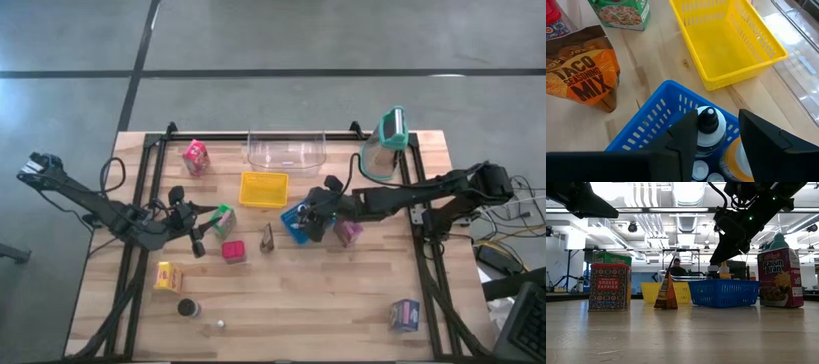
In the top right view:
Say how far the tool tip is from the blue basket @ (x=647, y=123). In centimeters, please.

9.6 centimetres

Does the yellow basket @ (x=722, y=42) sit on the left-hand side of the gripper in this picture?

no

Estimate the distance between the camera and the yellow basket @ (x=722, y=42). In centimeters, please.

27.6 centimetres

